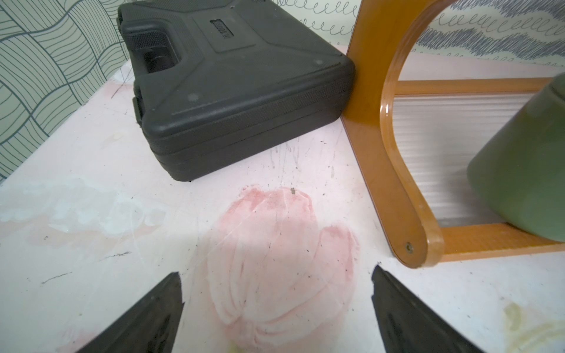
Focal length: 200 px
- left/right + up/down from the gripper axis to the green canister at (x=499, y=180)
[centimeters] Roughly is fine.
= right 15, then up 2
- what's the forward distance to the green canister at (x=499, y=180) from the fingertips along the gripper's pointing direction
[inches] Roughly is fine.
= 2
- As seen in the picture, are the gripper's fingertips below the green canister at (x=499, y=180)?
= yes
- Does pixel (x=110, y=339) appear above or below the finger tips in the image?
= below
